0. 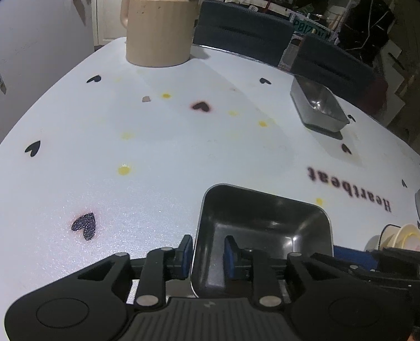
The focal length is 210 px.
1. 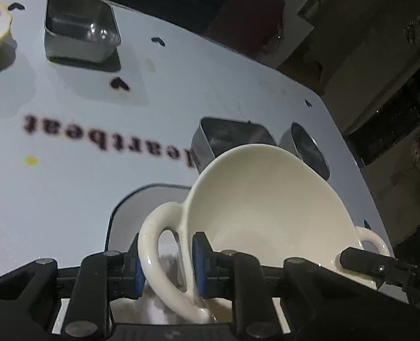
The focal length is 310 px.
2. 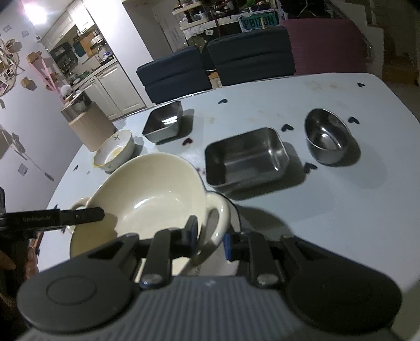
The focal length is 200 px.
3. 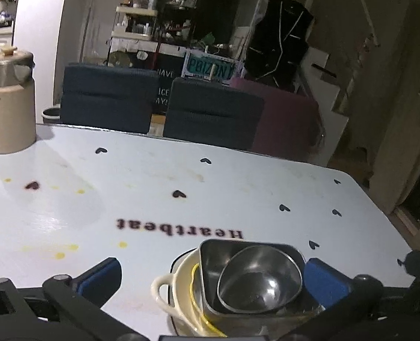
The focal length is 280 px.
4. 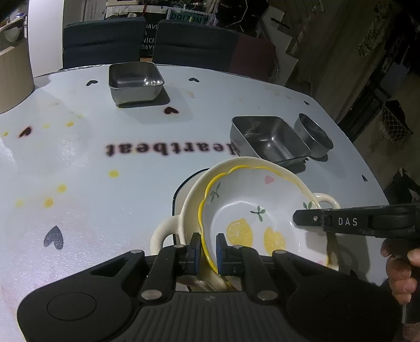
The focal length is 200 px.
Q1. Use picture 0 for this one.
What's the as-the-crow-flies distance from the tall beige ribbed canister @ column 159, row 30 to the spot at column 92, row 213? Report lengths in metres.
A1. 0.333 m

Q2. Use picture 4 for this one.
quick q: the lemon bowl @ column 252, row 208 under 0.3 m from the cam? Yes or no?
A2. yes

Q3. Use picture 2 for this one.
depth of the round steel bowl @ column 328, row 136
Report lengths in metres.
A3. 0.327 m

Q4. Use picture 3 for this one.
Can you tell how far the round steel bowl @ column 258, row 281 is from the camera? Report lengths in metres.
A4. 0.296 m

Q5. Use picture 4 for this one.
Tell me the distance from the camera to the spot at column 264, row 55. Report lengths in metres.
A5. 1.594 m

